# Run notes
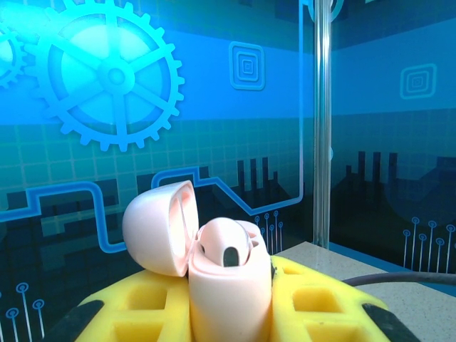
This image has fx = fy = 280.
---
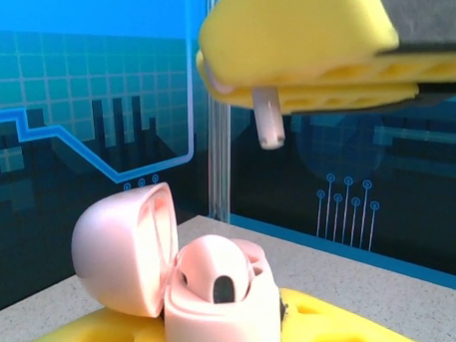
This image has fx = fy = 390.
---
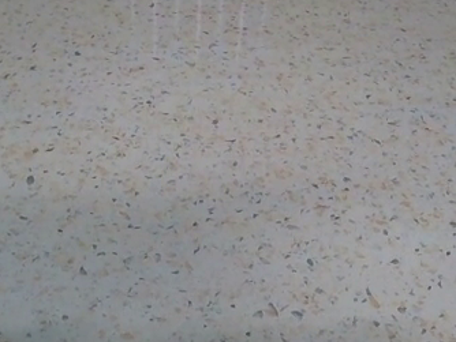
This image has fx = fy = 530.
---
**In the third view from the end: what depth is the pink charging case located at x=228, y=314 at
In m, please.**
around 0.059m

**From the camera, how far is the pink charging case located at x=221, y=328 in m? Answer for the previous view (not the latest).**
around 0.058m

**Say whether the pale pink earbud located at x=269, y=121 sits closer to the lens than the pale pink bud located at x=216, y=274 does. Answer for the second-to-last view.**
no

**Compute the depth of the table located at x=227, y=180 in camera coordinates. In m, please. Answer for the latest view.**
around 0.246m

